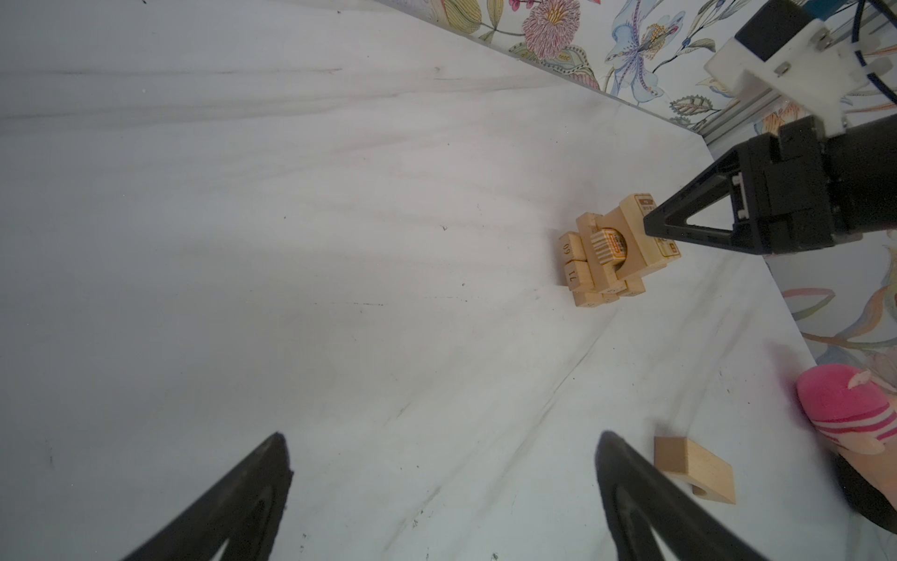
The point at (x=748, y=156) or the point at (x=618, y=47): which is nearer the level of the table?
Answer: point at (x=618, y=47)
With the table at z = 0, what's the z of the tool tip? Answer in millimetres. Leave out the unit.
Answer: 128
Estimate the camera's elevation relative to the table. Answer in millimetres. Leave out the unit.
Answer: 226
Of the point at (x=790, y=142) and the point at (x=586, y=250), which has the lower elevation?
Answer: point at (x=586, y=250)
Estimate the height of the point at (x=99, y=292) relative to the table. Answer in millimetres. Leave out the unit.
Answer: 0
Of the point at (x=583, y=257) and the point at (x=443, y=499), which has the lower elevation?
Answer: point at (x=443, y=499)
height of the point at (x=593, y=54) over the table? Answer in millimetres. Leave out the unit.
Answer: 18
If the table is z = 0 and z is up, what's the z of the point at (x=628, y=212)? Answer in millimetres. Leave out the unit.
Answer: 77
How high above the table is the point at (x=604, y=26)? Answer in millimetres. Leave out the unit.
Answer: 55
